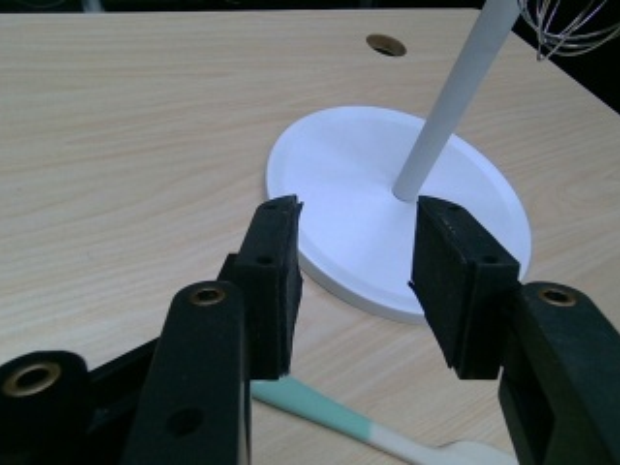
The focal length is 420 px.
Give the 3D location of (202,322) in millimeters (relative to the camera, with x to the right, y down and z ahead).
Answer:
(-17, 14, 68)

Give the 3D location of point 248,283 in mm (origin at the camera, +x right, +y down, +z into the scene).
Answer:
(-11, 10, 79)

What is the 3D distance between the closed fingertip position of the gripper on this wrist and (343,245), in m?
0.165

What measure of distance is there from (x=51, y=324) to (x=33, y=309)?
1.3 centimetres

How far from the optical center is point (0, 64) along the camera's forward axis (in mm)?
333

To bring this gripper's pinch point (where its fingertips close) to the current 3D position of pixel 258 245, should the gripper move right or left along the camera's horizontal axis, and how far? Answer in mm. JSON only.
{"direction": "left", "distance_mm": 25}

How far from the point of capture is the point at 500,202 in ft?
1.101

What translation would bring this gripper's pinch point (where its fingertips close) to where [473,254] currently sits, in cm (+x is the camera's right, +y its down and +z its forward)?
(1.7, 0.2, -3.0)

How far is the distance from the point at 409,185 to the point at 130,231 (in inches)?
7.47

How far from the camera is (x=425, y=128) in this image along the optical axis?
27.4 centimetres

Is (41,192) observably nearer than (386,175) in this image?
Yes

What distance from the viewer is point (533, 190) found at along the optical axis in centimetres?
37.4

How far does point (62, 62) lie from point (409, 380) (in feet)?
1.175

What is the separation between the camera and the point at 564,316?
6.6cm

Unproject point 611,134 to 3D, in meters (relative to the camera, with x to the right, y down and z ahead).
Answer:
(0.353, -0.115, 0.473)

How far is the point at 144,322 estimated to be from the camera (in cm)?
22.9

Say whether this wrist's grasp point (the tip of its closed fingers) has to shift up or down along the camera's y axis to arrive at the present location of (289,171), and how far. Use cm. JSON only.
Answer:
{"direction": "up", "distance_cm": 4.6}

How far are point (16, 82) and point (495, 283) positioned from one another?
375 millimetres

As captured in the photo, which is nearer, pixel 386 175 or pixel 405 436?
pixel 405 436

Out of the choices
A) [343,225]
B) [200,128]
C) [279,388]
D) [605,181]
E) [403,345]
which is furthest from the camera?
[605,181]

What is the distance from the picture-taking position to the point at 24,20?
374 mm

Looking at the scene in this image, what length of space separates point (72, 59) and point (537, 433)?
1.343 ft

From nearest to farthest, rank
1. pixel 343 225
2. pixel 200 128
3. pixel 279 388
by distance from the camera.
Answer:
pixel 279 388 < pixel 343 225 < pixel 200 128

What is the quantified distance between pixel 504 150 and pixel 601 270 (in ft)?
0.469

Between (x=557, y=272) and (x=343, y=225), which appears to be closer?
(x=343, y=225)

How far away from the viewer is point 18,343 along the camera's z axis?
211mm

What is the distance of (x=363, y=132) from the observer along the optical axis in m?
0.354
